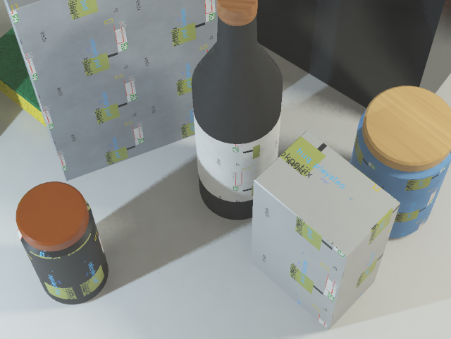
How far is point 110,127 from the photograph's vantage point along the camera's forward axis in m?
0.93

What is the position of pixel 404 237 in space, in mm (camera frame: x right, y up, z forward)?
(173, -66, 945)

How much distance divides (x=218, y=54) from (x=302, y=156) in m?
0.11

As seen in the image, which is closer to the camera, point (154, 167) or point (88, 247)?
point (88, 247)

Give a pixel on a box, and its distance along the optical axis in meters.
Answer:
(319, 227), 0.764 meters

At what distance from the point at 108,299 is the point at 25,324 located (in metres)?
0.08

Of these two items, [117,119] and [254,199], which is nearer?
[254,199]

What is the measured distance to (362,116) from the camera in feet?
2.82

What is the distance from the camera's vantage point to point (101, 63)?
0.83m

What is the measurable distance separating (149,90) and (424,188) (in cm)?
26.3

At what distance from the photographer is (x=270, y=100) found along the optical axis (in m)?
0.79

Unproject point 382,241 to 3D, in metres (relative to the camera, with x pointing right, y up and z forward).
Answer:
(0.133, -0.060, 0.823)

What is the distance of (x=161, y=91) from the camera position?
2.979ft

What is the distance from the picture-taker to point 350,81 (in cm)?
99.6

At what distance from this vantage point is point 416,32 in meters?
0.87

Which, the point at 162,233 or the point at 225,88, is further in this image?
the point at 162,233

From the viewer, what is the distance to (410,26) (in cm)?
86.6

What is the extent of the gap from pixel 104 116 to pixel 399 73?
282 millimetres
